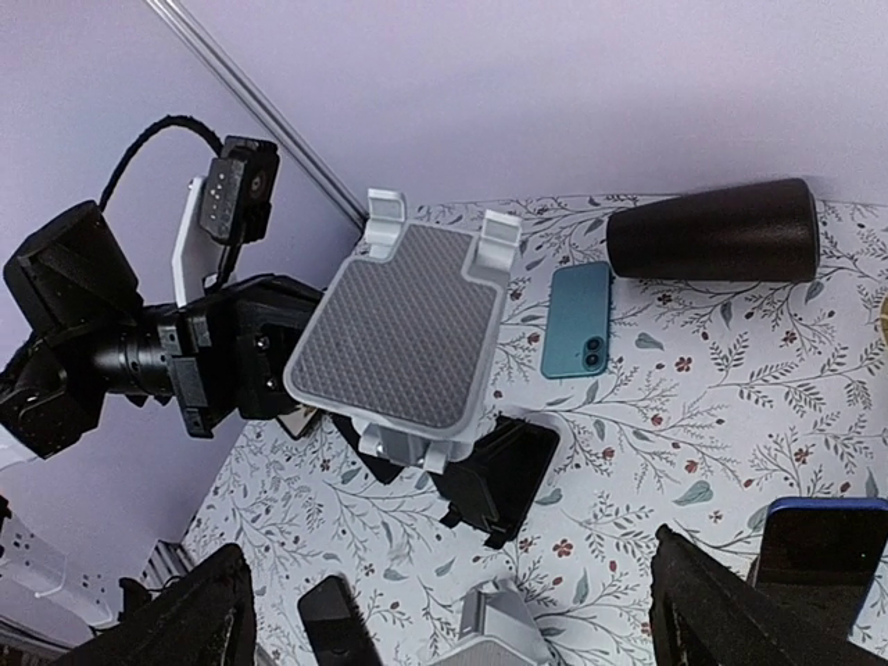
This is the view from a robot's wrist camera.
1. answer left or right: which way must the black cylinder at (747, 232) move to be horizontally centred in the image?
Left.
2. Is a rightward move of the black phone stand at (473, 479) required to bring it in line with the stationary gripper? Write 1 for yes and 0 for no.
0
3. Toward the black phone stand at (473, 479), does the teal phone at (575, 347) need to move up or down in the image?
Down.
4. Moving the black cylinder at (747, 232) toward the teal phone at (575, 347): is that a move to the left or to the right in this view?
Left.
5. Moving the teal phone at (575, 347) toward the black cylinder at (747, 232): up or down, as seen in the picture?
Up.
